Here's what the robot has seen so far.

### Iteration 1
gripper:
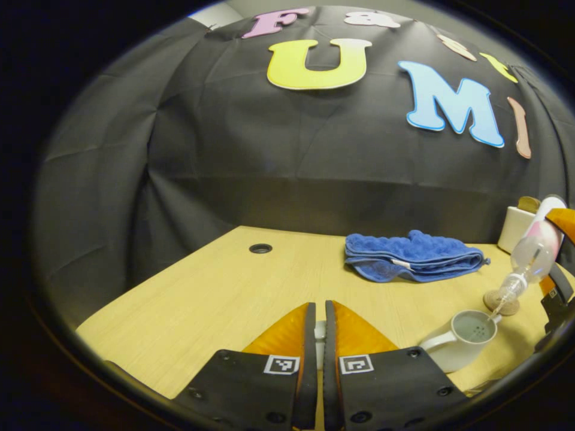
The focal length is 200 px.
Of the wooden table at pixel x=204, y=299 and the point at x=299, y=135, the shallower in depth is the wooden table at pixel x=204, y=299.

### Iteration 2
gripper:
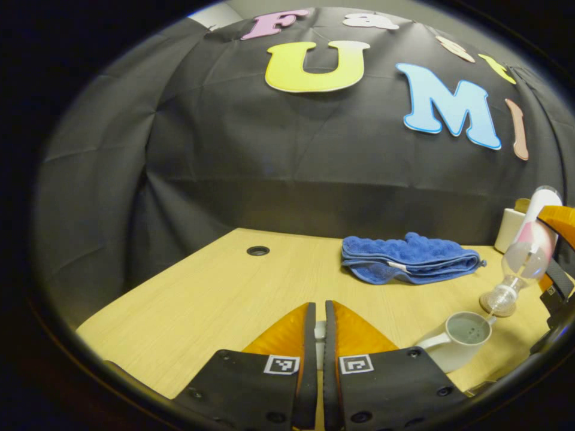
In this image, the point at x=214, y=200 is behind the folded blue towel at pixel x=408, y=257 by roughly 25.7 cm.
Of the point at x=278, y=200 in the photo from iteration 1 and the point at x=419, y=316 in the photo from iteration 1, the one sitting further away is the point at x=278, y=200 in the photo from iteration 1.
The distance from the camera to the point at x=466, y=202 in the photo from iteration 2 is 39.8 cm.
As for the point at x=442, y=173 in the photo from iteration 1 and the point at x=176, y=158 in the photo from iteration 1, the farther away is the point at x=176, y=158 in the photo from iteration 1.
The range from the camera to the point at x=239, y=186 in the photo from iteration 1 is 57.6 cm.
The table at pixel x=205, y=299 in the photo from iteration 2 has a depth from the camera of 27.0 cm.
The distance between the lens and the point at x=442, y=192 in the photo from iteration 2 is 42.1 cm.
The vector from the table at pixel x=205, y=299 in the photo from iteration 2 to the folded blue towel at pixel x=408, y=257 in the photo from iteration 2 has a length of 41.4 cm.
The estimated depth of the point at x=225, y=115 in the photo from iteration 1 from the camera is 49.3 cm.
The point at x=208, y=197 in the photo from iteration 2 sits 60.2 cm from the camera.
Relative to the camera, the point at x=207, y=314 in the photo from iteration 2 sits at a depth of 23.4 cm.
